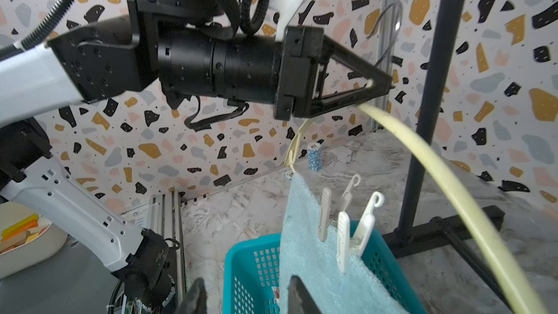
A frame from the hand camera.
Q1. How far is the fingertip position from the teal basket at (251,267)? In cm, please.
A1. Roughly 37.1 centimetres.

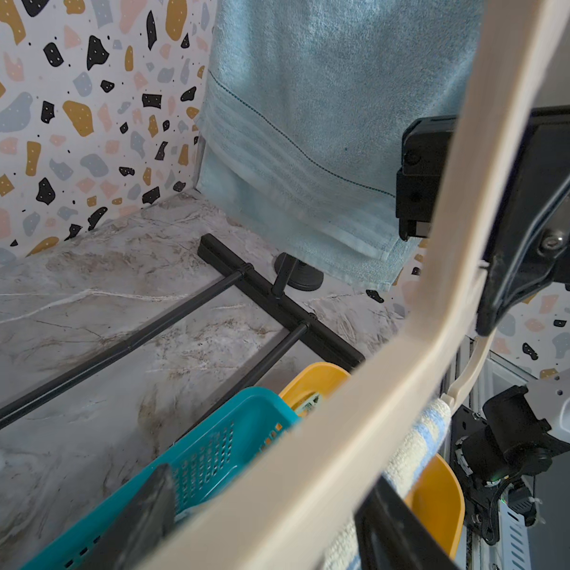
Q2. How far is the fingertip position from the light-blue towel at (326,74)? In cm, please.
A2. Roughly 33.1 centimetres.

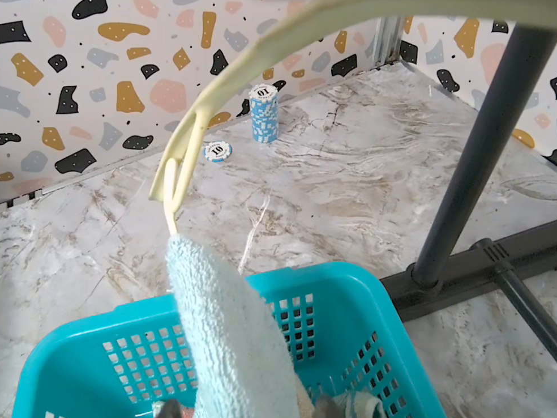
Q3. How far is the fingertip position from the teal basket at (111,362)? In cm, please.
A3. Roughly 23.7 centimetres.

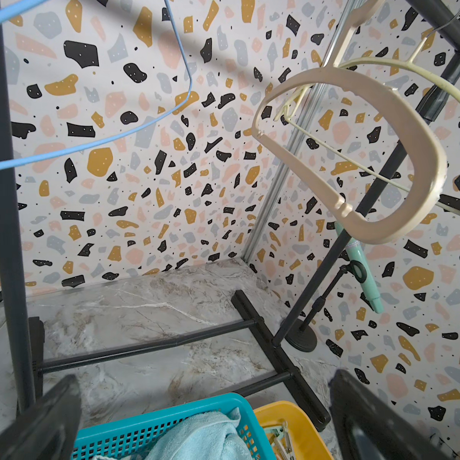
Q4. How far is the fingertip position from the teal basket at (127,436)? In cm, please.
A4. Roughly 39.8 centimetres.

